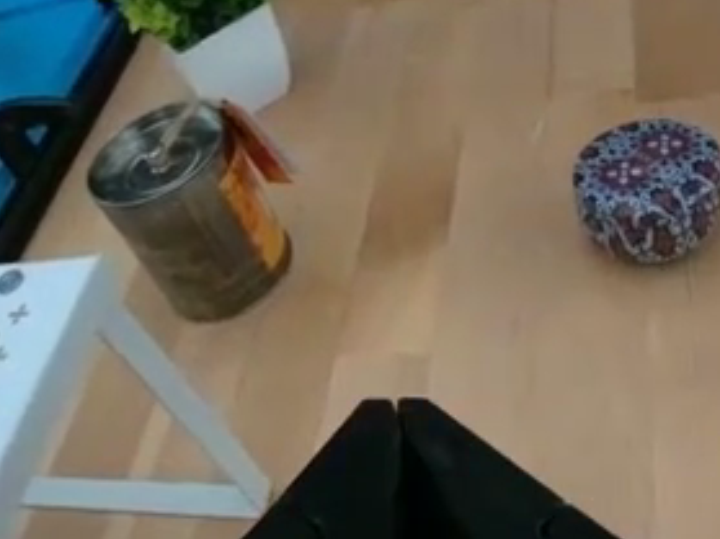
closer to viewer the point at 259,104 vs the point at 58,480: The point at 58,480
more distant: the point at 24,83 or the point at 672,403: The point at 24,83
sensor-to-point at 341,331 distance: 42.1 cm
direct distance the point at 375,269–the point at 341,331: 4.1 cm
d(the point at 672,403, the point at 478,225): 14.0 cm
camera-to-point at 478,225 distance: 44.1 cm
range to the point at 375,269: 44.2 cm
